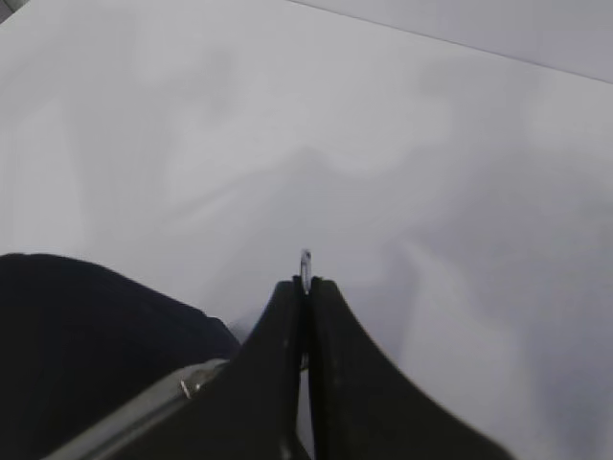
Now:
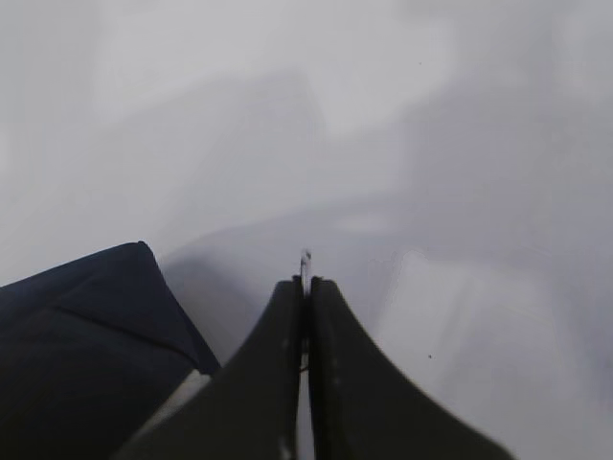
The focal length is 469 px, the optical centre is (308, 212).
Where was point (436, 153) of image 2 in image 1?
[420, 264]
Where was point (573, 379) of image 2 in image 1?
[510, 445]
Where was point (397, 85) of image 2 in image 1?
[395, 209]
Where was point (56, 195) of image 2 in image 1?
[119, 264]
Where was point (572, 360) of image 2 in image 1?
[510, 430]
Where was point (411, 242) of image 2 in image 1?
[398, 330]
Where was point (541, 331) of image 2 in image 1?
[489, 406]
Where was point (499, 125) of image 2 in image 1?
[467, 248]
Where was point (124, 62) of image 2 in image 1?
[184, 164]
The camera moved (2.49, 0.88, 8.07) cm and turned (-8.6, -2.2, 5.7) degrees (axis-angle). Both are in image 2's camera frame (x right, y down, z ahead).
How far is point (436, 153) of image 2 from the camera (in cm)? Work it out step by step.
Same point in image 1: (420, 264)
Lens distortion: small
With the camera's turn undone = (420, 264) rotated by (8.6, 2.2, -5.7) degrees = (440, 181)
Shift in y = 181 - 153 = 28 px
Pixels from centre = 181 - 212 = -31 px
Depth = (focal length · move down - pixels from centre · move ahead) / shift = (469 · 0.88 - (-31) · 8.07) / 28 = (412.72 - (-250.17)) / 28 = 662.89 / 28 = 23.7 cm
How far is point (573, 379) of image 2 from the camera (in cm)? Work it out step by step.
Same point in image 1: (510, 445)
Lens distortion: small
With the camera's turn undone = (510, 445) rotated by (8.6, 2.2, -5.7) degrees = (537, 345)
Shift in x = 537 - 573 = -36 px
Pixels from centre = 537 - 308 = 229 px
Depth = (focal length · move right - pixels from centre · move ahead) / shift = (469 · 2.49 - 229 · 8.07) / (-36) = (1167.81 - 1848.03) / (-36) = -680.22 / (-36) = 18.9 cm
